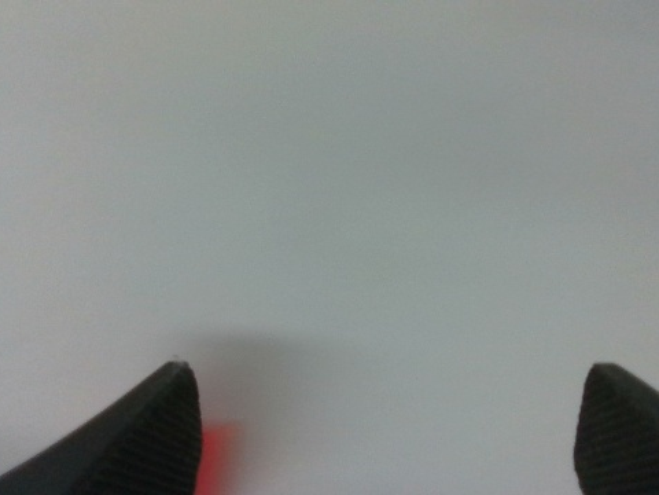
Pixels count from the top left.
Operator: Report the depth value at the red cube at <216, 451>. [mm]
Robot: approximately 316 millimetres
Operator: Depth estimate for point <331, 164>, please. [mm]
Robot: approximately 343 millimetres
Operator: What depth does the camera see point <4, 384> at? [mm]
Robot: approximately 323 millimetres
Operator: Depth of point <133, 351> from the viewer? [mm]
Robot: approximately 326 millimetres
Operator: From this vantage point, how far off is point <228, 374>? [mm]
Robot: approximately 323 millimetres
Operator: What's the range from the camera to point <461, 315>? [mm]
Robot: approximately 329 millimetres
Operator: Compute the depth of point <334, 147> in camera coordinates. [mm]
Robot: approximately 345 millimetres
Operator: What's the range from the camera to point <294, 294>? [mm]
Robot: approximately 331 millimetres
